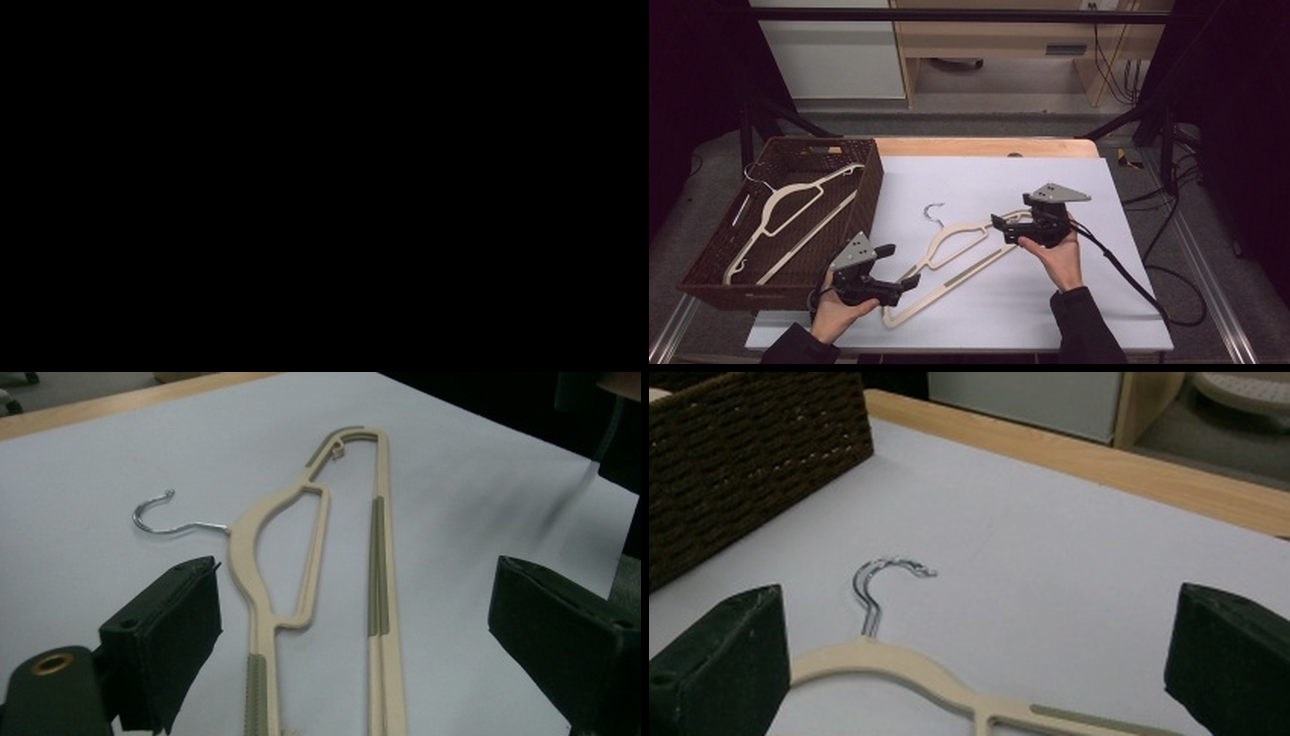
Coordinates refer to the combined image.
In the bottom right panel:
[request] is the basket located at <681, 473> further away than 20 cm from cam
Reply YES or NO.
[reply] YES
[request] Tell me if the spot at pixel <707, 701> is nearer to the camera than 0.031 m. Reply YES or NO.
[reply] NO
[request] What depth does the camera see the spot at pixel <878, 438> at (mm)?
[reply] 497 mm
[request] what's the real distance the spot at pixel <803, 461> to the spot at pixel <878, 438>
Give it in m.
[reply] 0.118 m
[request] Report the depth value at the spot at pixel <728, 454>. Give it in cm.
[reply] 34.1 cm
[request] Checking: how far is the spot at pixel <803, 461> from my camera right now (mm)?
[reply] 398 mm
